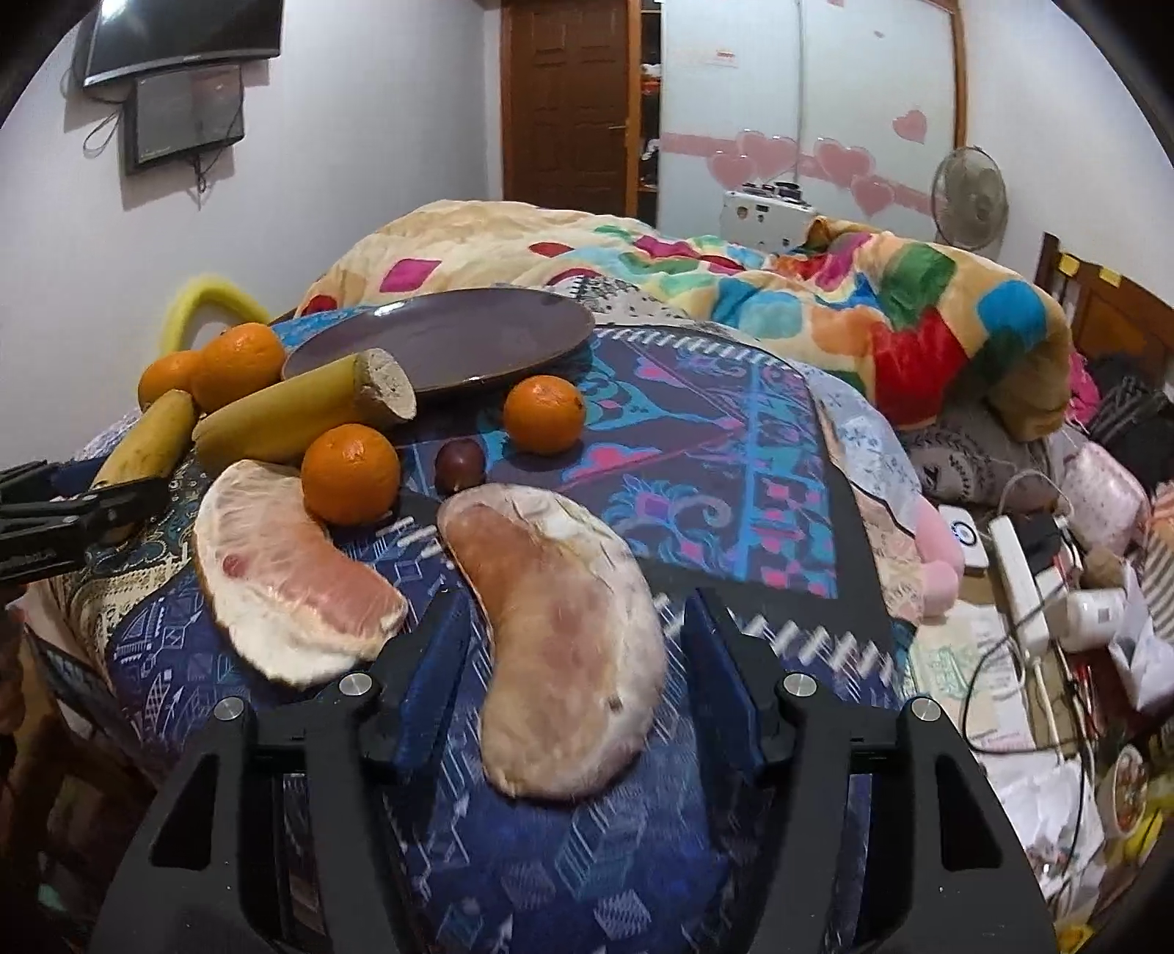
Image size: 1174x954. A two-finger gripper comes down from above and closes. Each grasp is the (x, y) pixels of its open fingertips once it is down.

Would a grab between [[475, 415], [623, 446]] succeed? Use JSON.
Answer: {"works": false, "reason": "blocked"}

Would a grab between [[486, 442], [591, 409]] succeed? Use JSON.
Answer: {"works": true}

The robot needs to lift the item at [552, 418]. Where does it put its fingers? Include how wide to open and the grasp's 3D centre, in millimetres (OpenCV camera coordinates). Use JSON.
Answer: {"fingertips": [[464, 445], [619, 416]], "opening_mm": 68, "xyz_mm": [-12, -24, 188]}

